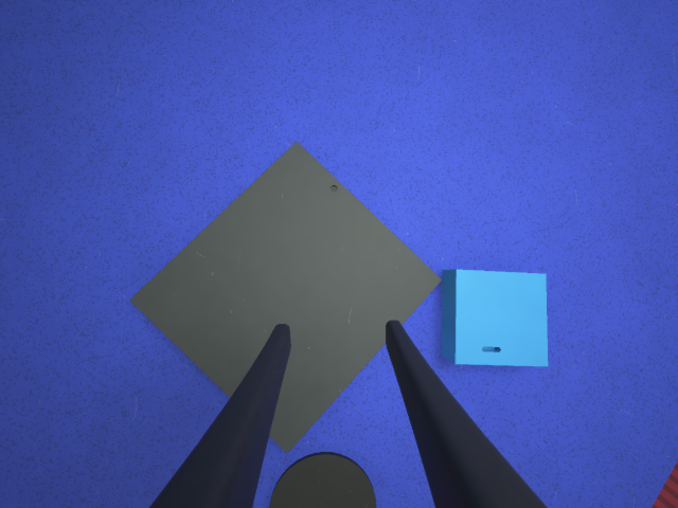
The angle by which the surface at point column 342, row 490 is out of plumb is 90°.
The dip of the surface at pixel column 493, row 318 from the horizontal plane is 0°.
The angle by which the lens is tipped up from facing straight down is 6°.
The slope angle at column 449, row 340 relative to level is 90°.
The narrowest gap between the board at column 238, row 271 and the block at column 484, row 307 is 0.004m.
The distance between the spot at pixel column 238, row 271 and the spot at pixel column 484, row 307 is 0.230m.
